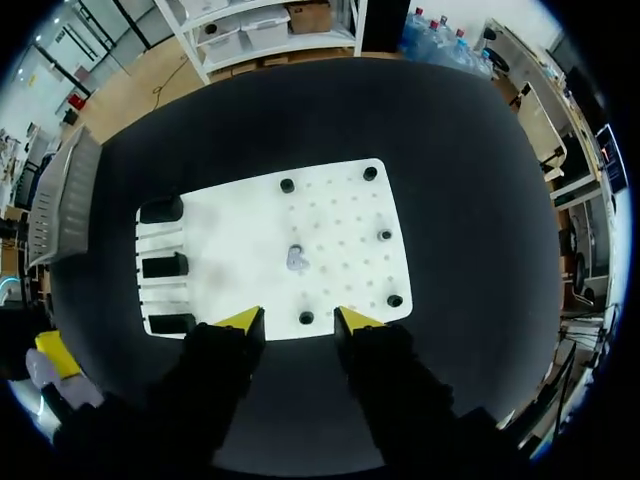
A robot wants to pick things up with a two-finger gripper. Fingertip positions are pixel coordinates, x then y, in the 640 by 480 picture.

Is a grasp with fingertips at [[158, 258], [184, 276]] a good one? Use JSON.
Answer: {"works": false, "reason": "too_narrow"}

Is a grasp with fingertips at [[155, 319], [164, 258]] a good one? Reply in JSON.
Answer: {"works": false, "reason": "finger_hits_object"}

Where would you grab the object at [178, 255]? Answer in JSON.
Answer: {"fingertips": [[168, 247], [172, 287]]}

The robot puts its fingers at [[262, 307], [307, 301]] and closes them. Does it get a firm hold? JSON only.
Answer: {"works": false, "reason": "misses"}

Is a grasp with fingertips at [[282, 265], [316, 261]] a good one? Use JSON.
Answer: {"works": true}

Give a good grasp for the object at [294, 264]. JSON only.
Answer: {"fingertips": [[290, 282], [307, 240]]}

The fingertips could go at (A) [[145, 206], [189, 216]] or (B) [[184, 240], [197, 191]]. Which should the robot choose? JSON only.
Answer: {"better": "A", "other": "slips"}

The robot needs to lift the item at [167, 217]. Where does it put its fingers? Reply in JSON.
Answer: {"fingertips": [[165, 194], [165, 234]]}

